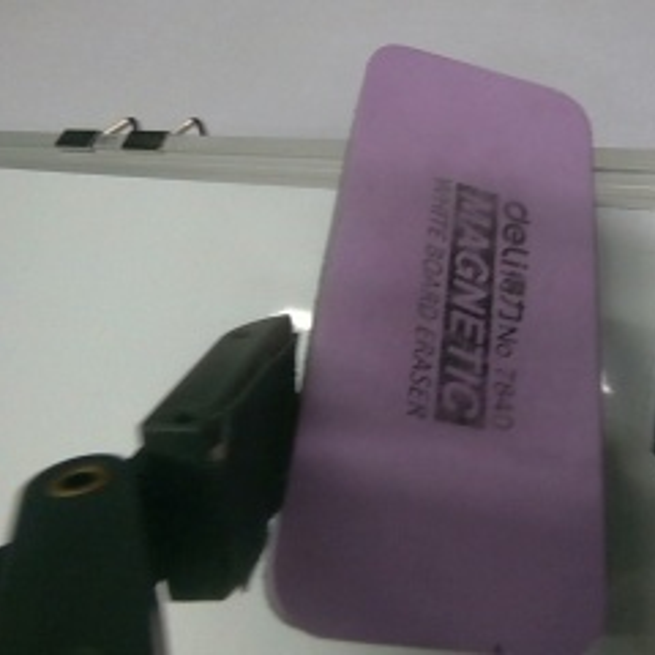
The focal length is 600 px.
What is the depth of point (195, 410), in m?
0.062
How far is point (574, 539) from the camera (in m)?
0.077
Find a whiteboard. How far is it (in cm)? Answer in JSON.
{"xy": [45, 287], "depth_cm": 19.1}
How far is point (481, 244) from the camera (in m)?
0.088
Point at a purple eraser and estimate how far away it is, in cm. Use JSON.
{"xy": [443, 539], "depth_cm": 7.5}
